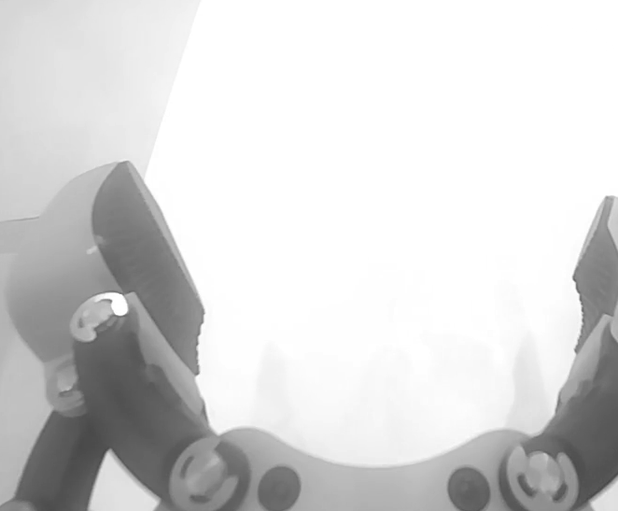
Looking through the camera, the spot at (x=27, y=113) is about 157 cm away.
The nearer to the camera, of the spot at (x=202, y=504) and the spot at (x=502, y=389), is the spot at (x=202, y=504).
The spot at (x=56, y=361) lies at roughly 9 cm from the camera.
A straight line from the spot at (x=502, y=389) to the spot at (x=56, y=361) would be 17 cm long.
